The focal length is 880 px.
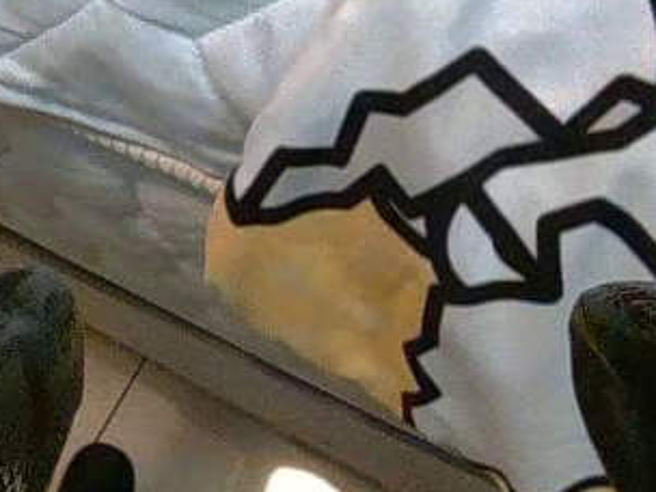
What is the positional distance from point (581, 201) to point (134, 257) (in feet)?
0.833

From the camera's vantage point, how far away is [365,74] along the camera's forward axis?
218 millimetres

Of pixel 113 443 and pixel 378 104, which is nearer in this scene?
pixel 378 104

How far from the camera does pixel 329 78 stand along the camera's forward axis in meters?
0.223

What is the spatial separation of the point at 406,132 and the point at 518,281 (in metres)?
0.046

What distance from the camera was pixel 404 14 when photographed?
211 mm

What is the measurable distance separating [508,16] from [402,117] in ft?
0.112

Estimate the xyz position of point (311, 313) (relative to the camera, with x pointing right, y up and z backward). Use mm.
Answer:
(-5, -21, -266)

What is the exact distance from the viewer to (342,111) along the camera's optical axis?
22.4 cm

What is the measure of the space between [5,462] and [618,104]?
16.4 centimetres

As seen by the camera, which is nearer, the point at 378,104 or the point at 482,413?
the point at 378,104

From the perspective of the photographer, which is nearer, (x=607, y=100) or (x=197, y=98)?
(x=607, y=100)

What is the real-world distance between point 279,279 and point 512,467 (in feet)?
0.295

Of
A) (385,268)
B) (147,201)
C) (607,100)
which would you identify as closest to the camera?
(607,100)

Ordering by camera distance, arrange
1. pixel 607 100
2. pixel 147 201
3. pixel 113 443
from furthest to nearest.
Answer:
pixel 113 443, pixel 147 201, pixel 607 100

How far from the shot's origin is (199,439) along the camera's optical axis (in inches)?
29.66

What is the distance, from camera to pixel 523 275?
0.722 ft

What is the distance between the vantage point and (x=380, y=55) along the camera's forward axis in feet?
0.706

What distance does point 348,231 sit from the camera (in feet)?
0.791

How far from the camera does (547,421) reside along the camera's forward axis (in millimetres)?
247

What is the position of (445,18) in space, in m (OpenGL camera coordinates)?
(0.027, 0.054, -0.209)

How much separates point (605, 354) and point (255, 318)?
186 mm

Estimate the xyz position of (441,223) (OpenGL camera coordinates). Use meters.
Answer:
(0.028, 0.006, -0.221)
